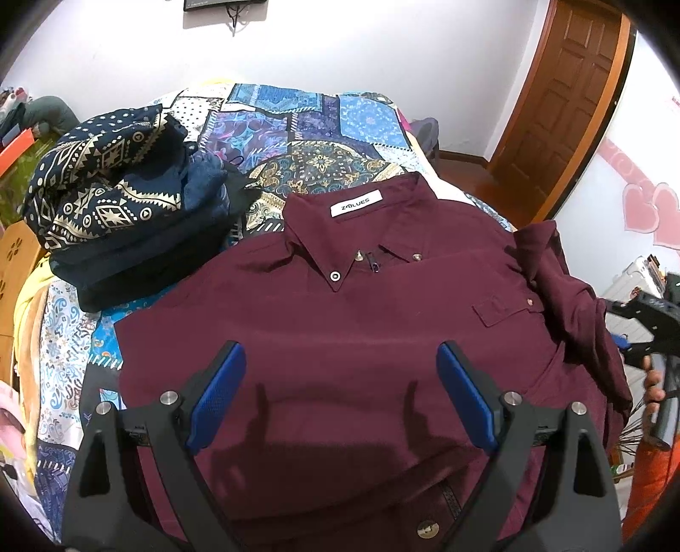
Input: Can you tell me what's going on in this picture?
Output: A maroon collared shirt is spread out on a bed with a patterned patchwork cover, beside a pile of dark clothes, with an open gripper in front and a hand holding another gripper at the right.
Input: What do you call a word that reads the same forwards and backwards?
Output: It is called a palindrome.
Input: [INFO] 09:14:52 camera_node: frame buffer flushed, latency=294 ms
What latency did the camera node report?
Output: 294 ms
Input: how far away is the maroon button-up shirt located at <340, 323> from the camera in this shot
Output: 21.3 centimeters
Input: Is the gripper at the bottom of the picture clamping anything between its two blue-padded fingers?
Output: No, its fingers are open
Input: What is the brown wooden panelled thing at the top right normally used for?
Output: Entering or closing off a room
